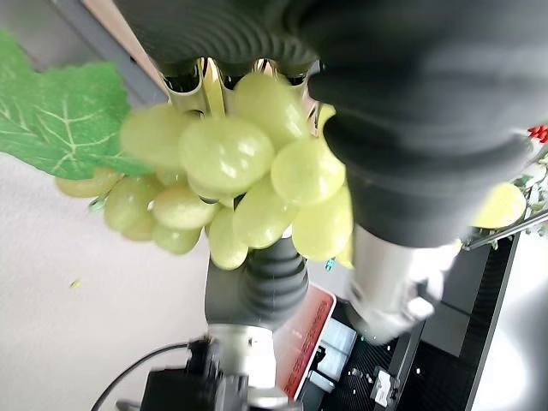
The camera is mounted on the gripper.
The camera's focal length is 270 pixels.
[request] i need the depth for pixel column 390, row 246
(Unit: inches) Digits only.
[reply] 4
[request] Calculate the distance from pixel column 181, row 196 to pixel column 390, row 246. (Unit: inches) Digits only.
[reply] 4
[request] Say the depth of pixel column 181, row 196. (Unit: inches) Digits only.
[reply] 6
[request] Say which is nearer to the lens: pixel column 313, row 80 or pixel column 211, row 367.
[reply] pixel column 313, row 80
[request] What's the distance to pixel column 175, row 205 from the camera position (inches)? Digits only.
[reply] 6
